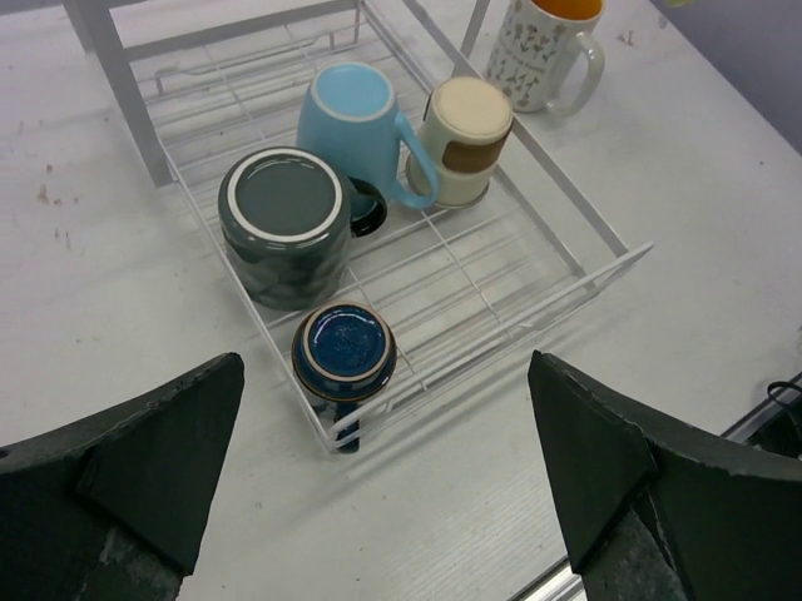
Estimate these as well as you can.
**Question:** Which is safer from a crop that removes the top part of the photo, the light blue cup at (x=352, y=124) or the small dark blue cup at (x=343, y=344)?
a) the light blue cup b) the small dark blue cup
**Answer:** b

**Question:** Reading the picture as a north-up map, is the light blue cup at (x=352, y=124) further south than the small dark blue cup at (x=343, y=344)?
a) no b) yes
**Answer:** a

